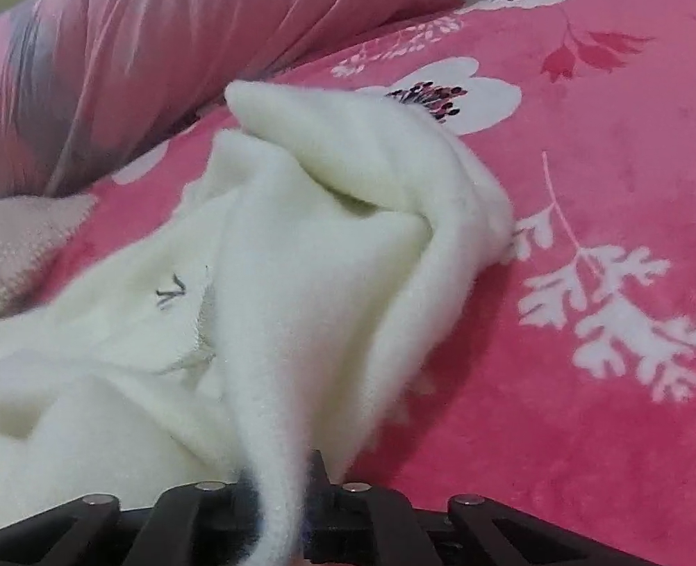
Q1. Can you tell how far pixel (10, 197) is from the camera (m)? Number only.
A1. 0.678

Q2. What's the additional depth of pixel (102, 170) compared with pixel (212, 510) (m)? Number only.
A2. 0.636

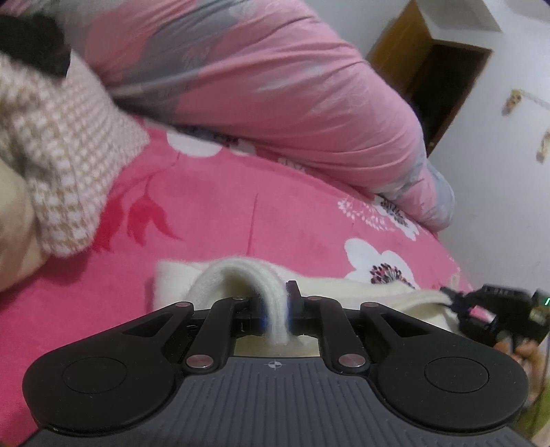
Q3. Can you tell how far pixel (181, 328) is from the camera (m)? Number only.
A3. 0.080

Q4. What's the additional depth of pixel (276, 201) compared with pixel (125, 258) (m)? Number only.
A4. 0.200

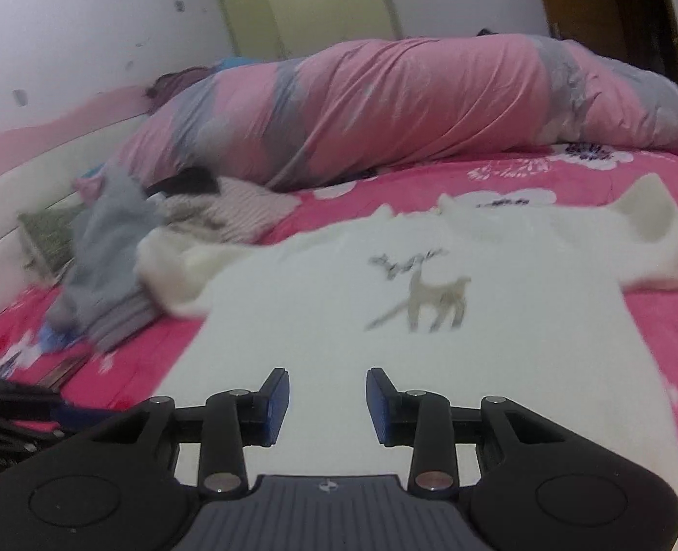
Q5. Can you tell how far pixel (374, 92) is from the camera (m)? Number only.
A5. 0.691

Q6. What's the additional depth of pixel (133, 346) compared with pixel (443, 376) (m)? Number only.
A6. 0.179

